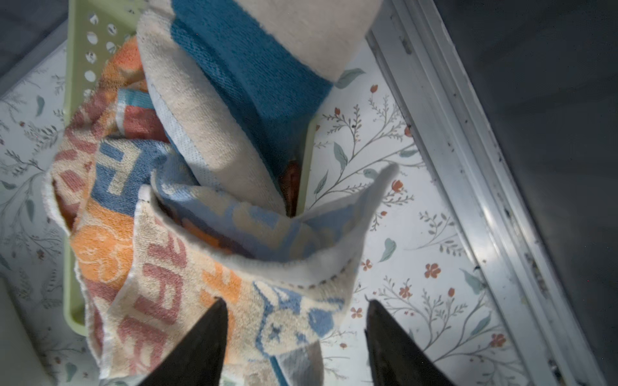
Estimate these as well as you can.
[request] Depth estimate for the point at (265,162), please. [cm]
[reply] 15.5 centimeters.
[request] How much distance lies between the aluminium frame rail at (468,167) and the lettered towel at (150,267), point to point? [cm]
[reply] 33.3 centimeters.
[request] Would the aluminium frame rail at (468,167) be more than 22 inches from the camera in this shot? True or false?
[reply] False.
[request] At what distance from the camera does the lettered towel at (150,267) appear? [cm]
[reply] 18.1 centimeters.
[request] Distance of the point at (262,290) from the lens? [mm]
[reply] 129 millimeters.
